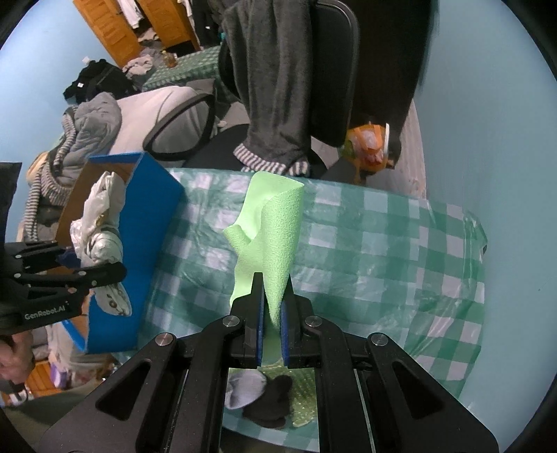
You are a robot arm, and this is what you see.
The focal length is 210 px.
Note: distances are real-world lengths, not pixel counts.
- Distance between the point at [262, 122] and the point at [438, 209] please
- 513 mm.
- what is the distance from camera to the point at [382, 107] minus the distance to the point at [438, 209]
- 551 mm.
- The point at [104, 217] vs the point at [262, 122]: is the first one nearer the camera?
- Yes.
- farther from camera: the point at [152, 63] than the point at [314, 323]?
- Yes.
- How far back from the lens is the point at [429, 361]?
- 177 mm.
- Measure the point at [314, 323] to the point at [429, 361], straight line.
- 255 mm.
